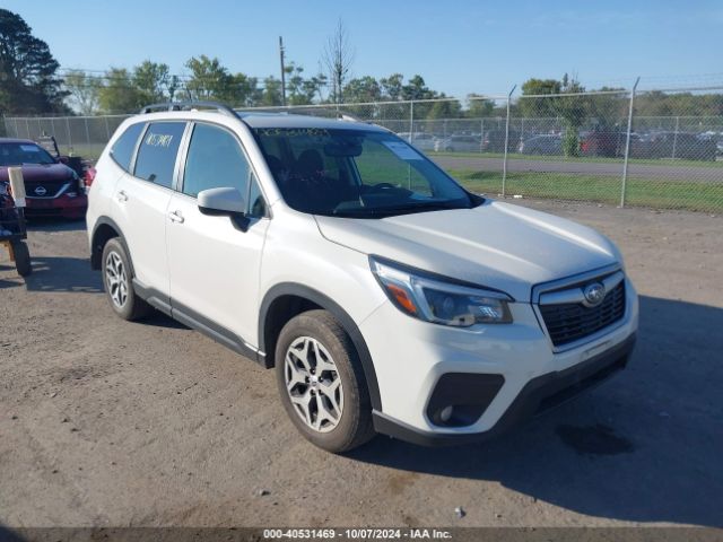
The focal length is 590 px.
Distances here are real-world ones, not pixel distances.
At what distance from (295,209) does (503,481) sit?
74.4 inches

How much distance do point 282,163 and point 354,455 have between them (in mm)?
1860

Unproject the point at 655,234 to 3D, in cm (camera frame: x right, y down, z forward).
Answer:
(464, -58, 934)

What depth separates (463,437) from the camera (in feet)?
9.21

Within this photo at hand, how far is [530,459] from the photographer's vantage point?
331cm

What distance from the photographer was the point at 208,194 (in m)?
3.46

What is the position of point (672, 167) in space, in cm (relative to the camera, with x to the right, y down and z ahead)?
(1015, -337, 1930)

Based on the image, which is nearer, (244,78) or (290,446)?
(290,446)

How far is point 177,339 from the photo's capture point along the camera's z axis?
5.11 m

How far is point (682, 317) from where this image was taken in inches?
215

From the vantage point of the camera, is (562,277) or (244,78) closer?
(562,277)

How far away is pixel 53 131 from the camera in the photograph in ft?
101

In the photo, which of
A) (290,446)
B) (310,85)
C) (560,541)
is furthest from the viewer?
(310,85)

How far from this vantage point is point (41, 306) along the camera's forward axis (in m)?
6.07

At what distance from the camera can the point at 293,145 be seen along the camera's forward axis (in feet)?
13.1

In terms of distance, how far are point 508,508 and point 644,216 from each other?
956 cm

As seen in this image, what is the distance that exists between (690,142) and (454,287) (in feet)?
56.2

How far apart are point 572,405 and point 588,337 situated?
38.6 inches

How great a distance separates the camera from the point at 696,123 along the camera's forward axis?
16078 millimetres

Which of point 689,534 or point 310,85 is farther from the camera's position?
point 310,85

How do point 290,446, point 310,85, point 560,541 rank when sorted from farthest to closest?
point 310,85 > point 290,446 > point 560,541

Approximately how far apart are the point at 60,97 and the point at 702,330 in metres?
73.5

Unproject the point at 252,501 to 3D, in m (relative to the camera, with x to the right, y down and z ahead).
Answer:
(-0.54, 1.15, 2.95)
